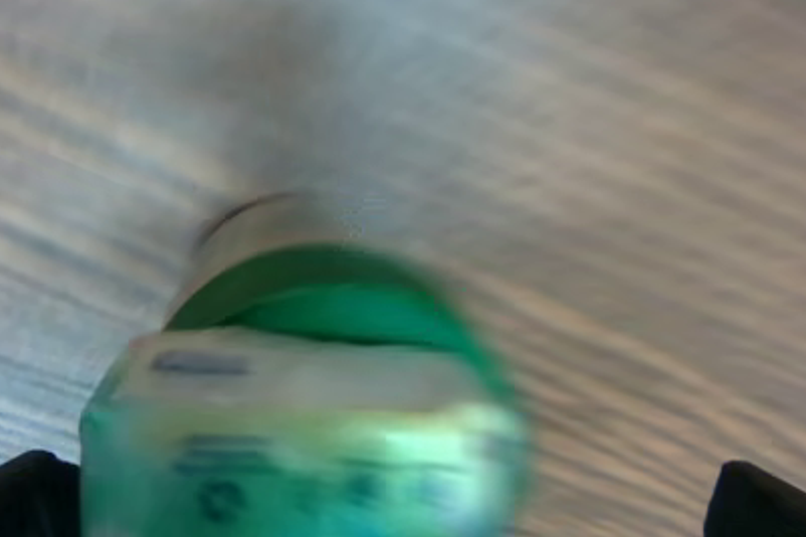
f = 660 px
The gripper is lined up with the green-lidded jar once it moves 0.8 centimeters left and 2.1 centimeters up.
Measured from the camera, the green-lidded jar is 7.5 centimeters away.
